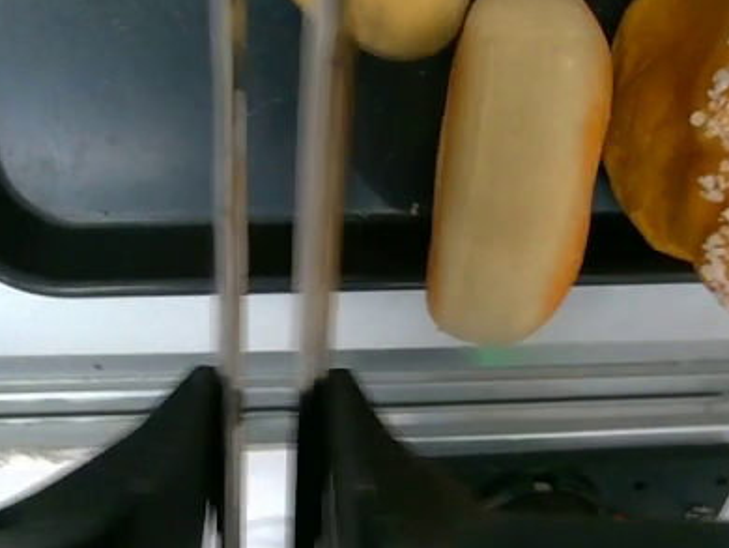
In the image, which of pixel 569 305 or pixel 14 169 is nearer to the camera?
pixel 14 169

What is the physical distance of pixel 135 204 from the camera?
0.798 feet

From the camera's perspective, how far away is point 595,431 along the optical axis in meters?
0.329

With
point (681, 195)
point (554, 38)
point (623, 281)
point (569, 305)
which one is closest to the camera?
point (554, 38)

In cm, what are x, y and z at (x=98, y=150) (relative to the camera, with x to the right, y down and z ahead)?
(-8.6, -4.0, 23.1)

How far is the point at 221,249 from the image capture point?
0.246m

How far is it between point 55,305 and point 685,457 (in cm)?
28.2

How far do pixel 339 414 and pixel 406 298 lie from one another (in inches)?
6.63

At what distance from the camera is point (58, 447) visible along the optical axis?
11.35 inches

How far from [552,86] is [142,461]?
130 millimetres

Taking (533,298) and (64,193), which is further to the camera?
(64,193)

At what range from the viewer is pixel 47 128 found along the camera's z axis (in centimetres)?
22.4

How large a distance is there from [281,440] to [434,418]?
67mm

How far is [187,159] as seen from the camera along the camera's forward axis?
238mm

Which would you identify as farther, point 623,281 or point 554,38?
point 623,281

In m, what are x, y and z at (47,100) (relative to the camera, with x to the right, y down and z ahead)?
(-0.098, -0.054, 0.220)

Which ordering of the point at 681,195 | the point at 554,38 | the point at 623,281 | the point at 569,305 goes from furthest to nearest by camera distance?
the point at 569,305
the point at 623,281
the point at 681,195
the point at 554,38

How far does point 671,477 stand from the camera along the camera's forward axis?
0.346 meters

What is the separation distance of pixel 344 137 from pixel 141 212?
7.3 cm

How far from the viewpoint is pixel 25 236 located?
235 mm

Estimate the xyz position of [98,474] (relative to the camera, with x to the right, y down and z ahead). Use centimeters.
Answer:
(-3.3, 2.4, 8.7)

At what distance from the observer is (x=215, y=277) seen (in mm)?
246

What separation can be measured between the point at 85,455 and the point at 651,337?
9.38 inches
